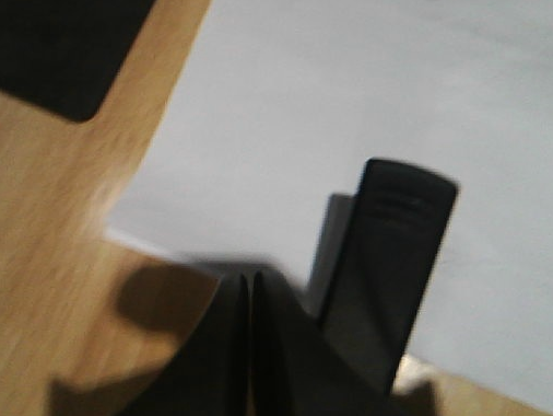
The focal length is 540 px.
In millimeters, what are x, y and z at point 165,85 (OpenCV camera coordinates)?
(-57, -62, 269)

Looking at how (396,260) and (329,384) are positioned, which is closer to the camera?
(329,384)

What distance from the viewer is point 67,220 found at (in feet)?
0.840

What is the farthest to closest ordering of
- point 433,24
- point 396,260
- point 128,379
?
point 433,24 → point 128,379 → point 396,260

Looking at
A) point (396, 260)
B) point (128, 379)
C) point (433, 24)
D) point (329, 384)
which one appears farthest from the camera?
point (433, 24)

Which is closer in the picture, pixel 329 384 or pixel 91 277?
pixel 329 384

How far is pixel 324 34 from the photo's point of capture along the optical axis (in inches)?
10.98

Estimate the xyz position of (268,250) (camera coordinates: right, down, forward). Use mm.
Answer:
(-4, 20, 259)

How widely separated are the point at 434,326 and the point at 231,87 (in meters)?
0.150

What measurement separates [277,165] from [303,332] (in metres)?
0.181

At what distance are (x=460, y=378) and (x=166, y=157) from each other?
169 mm

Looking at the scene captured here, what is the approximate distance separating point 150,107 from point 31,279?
0.328ft

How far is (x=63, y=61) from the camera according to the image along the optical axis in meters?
0.269

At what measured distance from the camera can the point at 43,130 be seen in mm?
263

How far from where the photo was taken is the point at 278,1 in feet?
0.921

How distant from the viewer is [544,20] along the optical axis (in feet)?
0.918

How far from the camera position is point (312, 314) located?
25.2cm

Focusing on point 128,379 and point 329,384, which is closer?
point 329,384

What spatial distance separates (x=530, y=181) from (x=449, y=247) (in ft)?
0.168

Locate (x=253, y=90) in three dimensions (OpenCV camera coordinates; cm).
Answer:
(-1.2, -6.1, 27.4)

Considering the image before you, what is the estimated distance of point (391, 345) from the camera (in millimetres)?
201

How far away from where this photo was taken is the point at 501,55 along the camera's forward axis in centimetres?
27.6

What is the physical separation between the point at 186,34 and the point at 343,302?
0.161 metres
